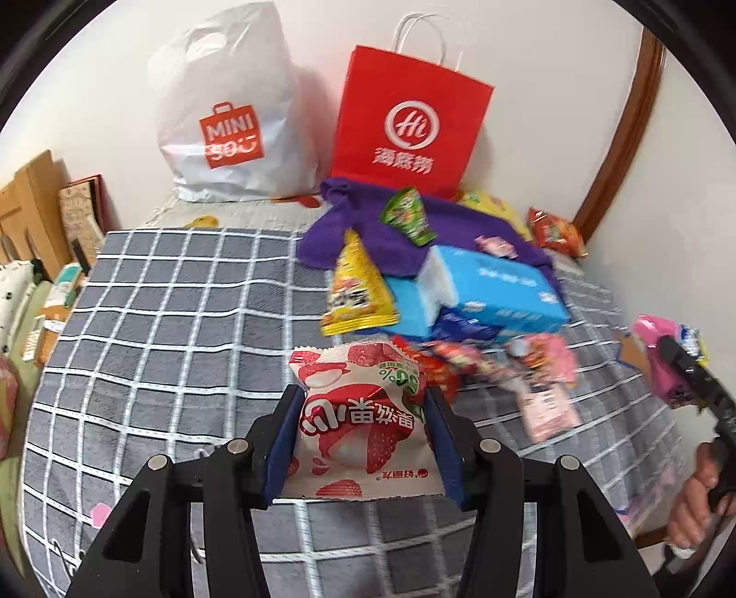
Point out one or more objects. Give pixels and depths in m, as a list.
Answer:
- white Miniso plastic bag (230,129): 0.301 m
- green triangular bag (406,215): 0.365 m
- red paper bag (410,133): 0.377 m
- checked bed cover (175,332): 0.207 m
- yellow triangular bag (355,289): 0.244 m
- blue tissue pack (487,289): 0.246 m

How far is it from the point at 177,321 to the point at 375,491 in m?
0.223

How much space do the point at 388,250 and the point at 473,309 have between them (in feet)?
0.373

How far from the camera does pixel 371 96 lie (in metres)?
0.327

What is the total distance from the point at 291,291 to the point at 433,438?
0.212 meters

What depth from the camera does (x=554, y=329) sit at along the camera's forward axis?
0.268 metres

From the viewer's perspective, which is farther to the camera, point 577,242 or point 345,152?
point 577,242

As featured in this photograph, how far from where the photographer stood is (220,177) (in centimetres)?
35.0

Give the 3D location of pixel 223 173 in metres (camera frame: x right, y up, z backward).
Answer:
(-0.208, 0.219, -0.346)

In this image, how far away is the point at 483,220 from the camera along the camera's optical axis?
1.557 feet

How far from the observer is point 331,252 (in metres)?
0.294

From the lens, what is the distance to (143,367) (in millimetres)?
175

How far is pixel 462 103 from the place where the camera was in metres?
0.332

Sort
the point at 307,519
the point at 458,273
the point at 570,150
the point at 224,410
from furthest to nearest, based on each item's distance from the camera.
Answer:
the point at 570,150 → the point at 458,273 → the point at 224,410 → the point at 307,519

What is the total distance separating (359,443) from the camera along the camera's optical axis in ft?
0.290

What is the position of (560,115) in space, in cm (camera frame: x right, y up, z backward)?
(45.1, 46.6, -39.6)

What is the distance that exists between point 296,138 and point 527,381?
0.428 m

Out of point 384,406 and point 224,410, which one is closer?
point 384,406
